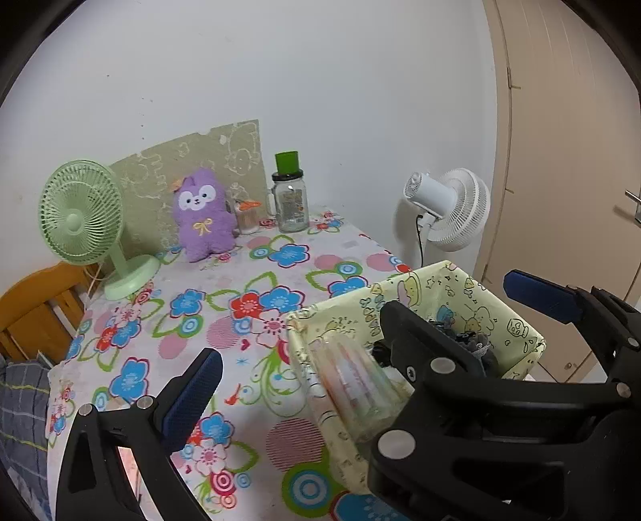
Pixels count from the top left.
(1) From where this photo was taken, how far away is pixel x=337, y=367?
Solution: 199 mm
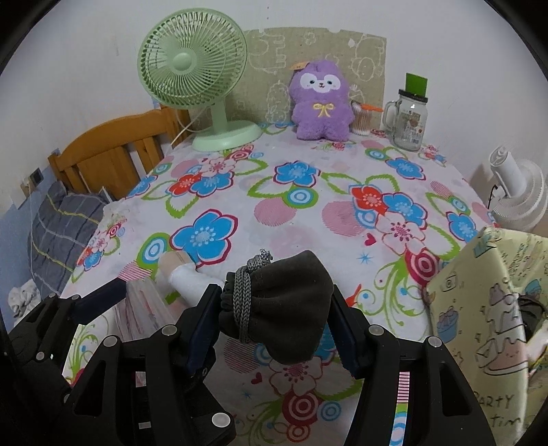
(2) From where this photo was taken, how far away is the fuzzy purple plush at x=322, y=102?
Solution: 374 mm
